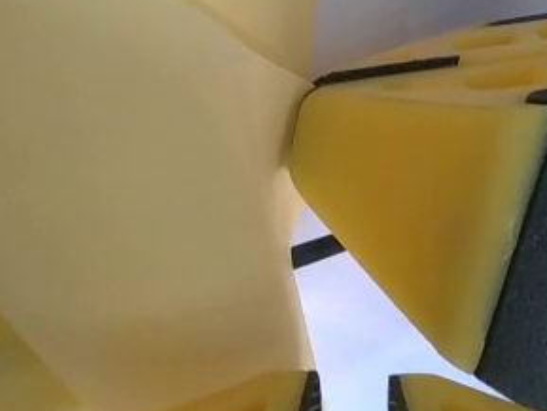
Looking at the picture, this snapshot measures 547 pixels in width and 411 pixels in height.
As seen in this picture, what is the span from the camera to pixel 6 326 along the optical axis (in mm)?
91

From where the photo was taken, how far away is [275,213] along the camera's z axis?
0.12 metres

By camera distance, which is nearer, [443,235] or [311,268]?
[443,235]

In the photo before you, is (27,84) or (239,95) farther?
(239,95)

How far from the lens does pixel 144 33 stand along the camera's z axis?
0.308 ft

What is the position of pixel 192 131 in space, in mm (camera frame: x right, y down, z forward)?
(-11, -10, 103)

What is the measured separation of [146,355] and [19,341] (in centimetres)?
1.9

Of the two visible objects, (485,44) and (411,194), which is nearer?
(411,194)

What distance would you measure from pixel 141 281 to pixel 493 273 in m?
0.05

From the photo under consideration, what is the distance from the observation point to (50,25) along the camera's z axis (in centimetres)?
8.5

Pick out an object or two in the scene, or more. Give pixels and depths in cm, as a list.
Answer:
- paper [29,53]: 8.4 cm

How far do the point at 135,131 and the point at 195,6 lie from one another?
1.8 centimetres

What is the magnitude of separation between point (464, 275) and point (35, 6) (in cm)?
5.8

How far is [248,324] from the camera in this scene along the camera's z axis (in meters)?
0.12

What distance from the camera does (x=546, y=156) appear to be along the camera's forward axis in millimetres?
81

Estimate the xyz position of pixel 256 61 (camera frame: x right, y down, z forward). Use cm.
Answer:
(-0.2, -2.1, 10.8)

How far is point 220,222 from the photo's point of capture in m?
0.11

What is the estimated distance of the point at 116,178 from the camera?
3.78 inches
